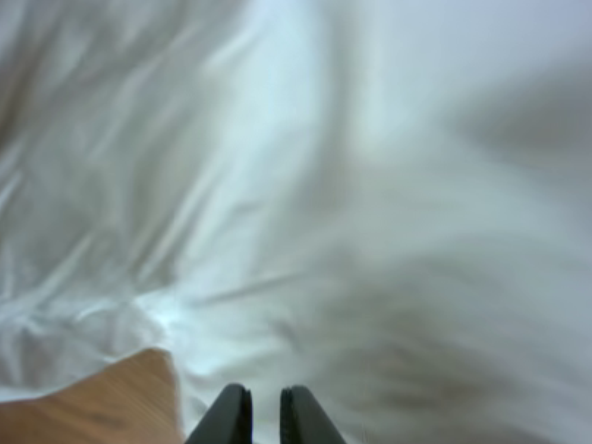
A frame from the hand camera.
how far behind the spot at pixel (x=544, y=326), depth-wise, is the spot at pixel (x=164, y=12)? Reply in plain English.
Around 5.2 centimetres deeper.
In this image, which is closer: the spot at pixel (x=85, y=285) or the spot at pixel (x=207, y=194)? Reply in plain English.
The spot at pixel (x=207, y=194) is closest.
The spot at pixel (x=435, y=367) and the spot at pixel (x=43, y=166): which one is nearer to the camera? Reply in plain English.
The spot at pixel (x=435, y=367) is nearer the lens.
